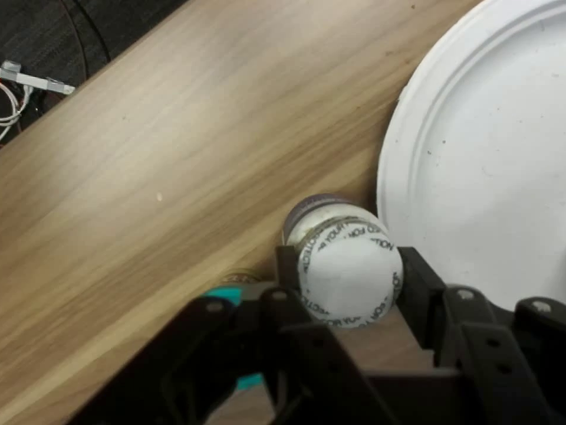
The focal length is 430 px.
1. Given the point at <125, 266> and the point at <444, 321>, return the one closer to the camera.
the point at <444, 321>
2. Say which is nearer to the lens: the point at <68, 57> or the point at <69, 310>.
the point at <69, 310>
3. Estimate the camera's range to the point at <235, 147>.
~0.241 metres
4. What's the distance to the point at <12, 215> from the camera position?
~0.246 metres
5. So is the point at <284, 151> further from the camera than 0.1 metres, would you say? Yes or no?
yes
